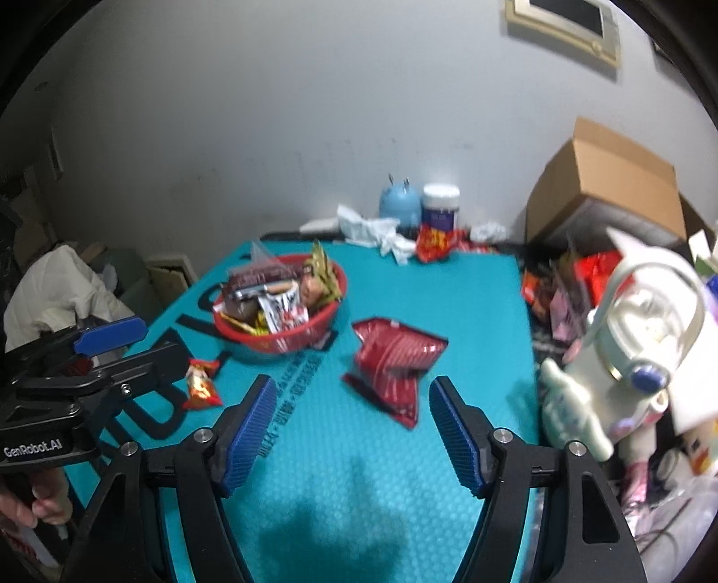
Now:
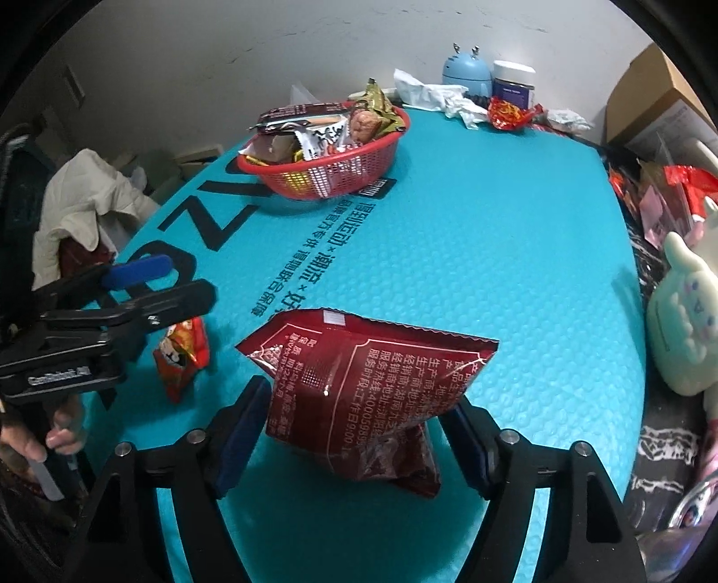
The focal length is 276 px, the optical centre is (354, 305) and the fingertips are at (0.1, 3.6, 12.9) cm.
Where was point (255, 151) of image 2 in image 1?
[227, 310]
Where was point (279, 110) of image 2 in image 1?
[245, 279]
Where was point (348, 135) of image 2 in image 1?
[299, 300]
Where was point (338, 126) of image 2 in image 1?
[291, 294]
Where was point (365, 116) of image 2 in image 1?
[311, 284]
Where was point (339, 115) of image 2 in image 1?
[291, 282]
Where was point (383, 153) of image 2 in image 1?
[326, 318]
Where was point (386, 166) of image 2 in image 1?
[330, 321]
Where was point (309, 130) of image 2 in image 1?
[269, 297]
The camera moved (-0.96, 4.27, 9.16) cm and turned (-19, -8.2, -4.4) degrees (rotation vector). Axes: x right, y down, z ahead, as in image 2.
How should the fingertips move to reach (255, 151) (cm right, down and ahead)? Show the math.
In image 1: (227, 310)
Lens distortion: too large to triangulate
Depth ~ 23.7 cm
Right of the camera ~ -10.1 cm
Down from the camera ~ -15.8 cm
From the fingertips = (right, down, depth) - fingertips = (-10.1, -15.8, 23.7) - (0.1, 3.6, 12.9) = (-10.2, -19.4, 10.8) cm
Would the fingertips close on that exact spot? no
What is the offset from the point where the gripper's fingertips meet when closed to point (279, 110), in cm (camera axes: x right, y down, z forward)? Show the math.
In image 1: (245, 279)
Lens distortion: too large to triangulate
Depth ~ 20.2 cm
Right of the camera ~ -6.9 cm
Down from the camera ~ -18.1 cm
From the fingertips = (right, down, depth) - fingertips = (-6.9, -18.1, 20.2) - (0.1, 3.6, 12.9) = (-7.0, -21.7, 7.3) cm
Would the fingertips close on that exact spot? no
